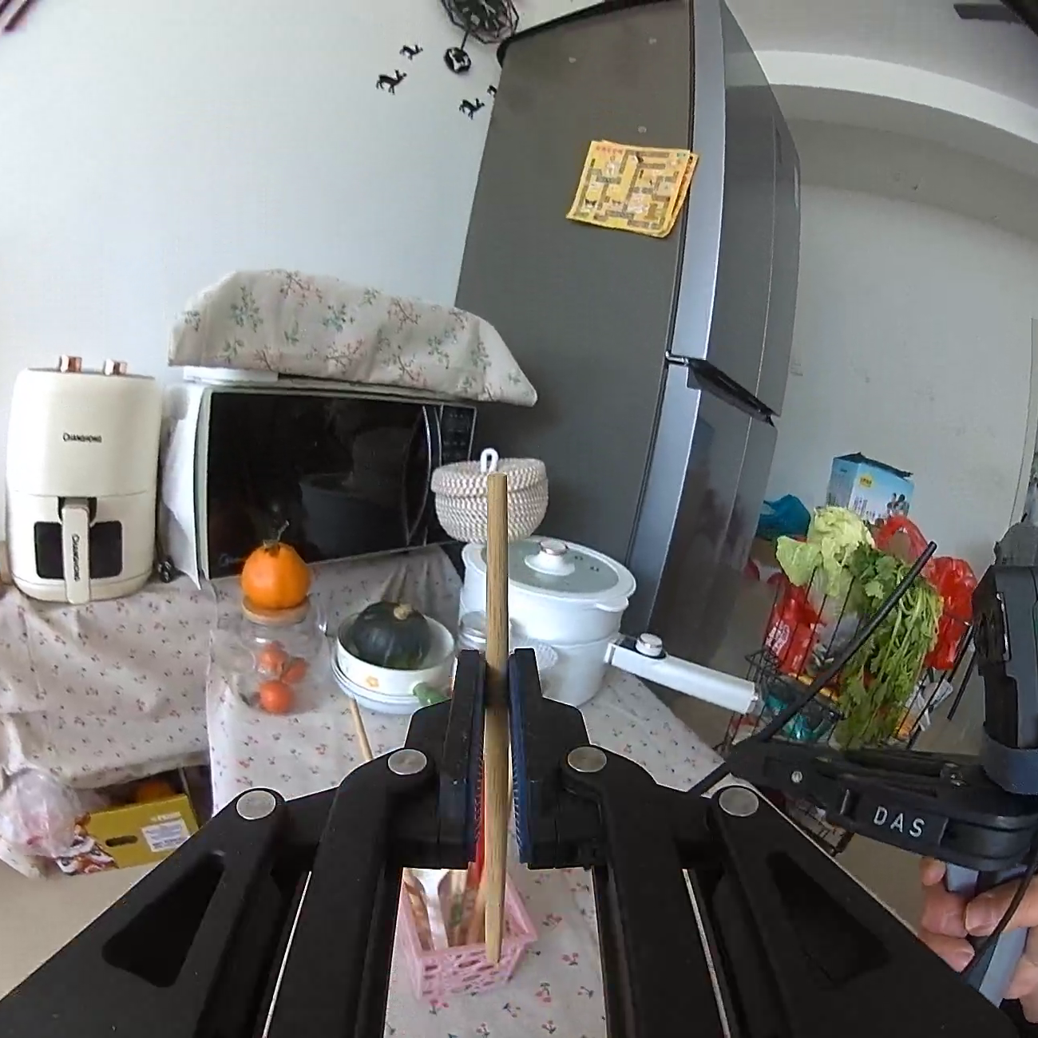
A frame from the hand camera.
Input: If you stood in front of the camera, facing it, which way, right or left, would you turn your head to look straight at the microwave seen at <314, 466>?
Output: right
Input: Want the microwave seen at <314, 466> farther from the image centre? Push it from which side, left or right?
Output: right
